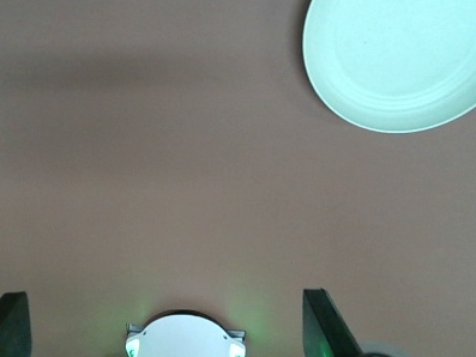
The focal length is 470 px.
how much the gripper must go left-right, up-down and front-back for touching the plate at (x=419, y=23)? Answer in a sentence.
The TCP reaches the plate at (x=419, y=23) after a tool-frame translation of 24.4 centimetres to the right, 13.3 centimetres up and 32.9 centimetres forward.
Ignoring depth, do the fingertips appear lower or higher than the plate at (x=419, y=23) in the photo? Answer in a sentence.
In the photo, the fingertips appear lower than the plate at (x=419, y=23).
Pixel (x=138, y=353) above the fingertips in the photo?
No.
